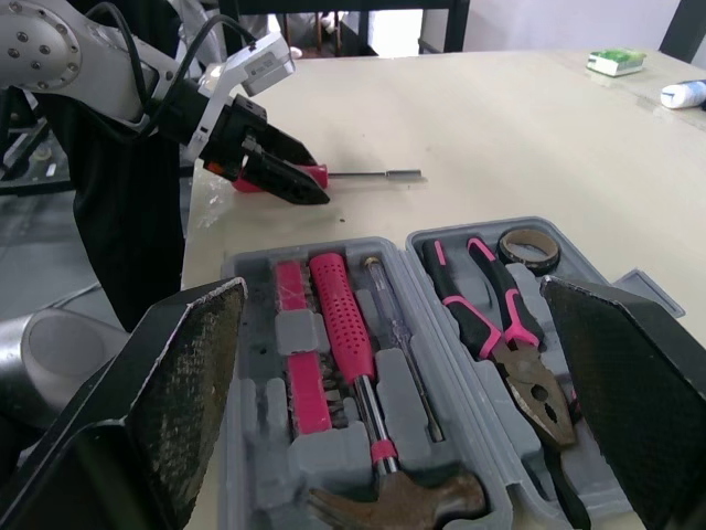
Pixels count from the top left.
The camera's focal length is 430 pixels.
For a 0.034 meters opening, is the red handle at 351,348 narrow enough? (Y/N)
Y
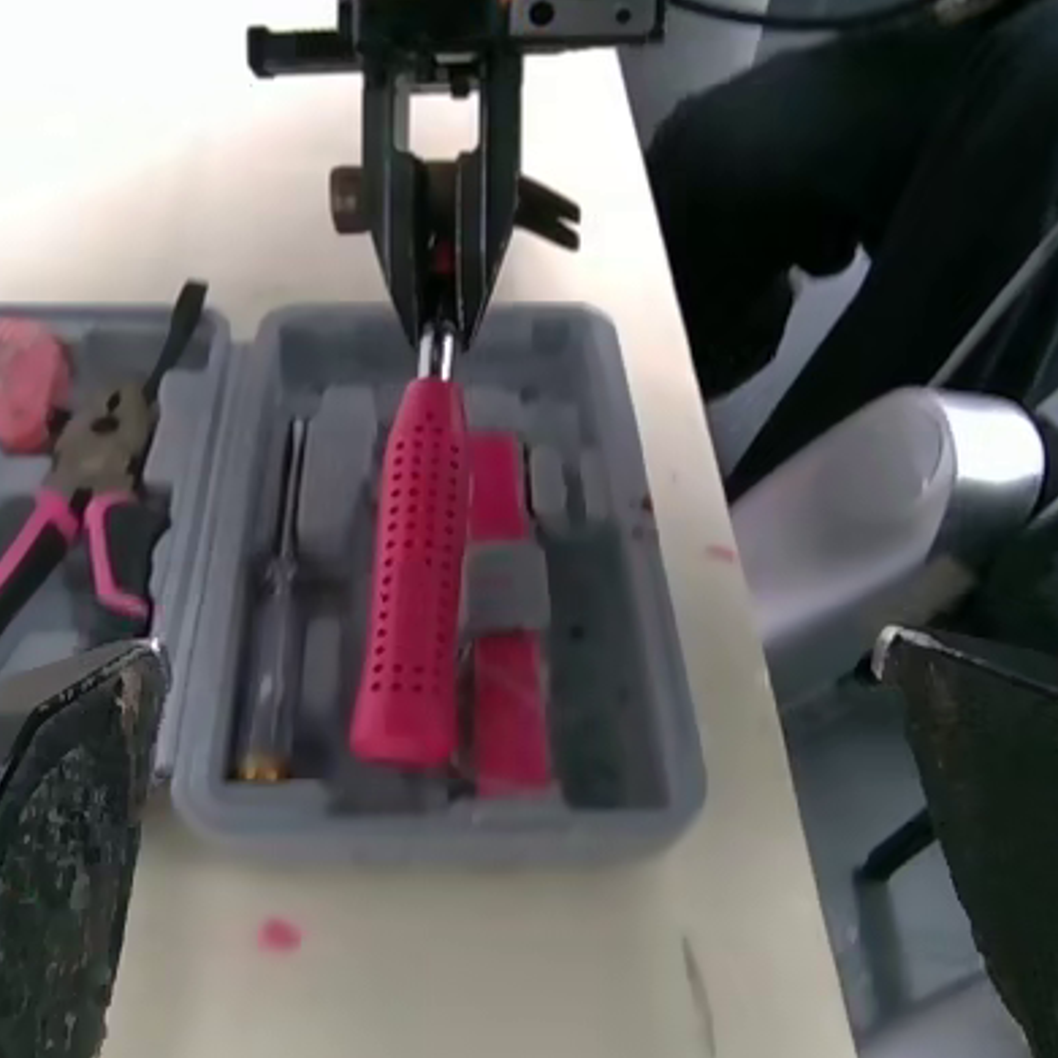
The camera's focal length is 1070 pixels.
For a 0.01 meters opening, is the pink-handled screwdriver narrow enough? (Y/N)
N
